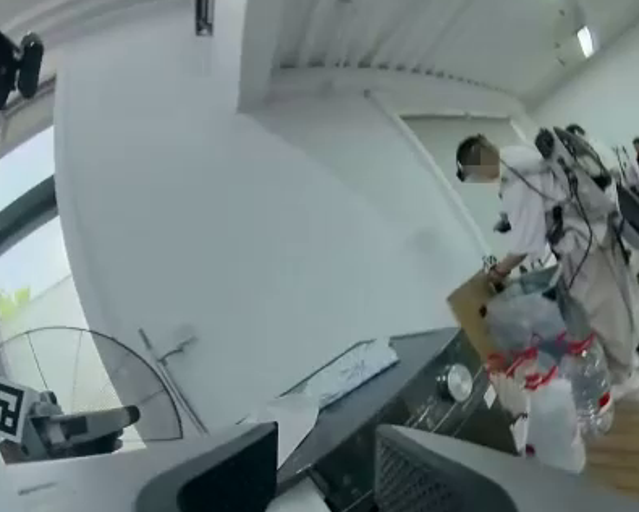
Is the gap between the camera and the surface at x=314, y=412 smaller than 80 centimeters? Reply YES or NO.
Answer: YES.
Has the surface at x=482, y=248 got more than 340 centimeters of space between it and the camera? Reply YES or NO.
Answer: NO.
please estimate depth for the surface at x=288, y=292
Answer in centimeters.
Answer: 111.1 centimeters.
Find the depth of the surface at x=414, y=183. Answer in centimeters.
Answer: 165.9 centimeters.
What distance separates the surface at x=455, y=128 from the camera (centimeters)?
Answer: 252.3 centimeters.
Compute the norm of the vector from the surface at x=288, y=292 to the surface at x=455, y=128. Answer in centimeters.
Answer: 274.8 centimeters.
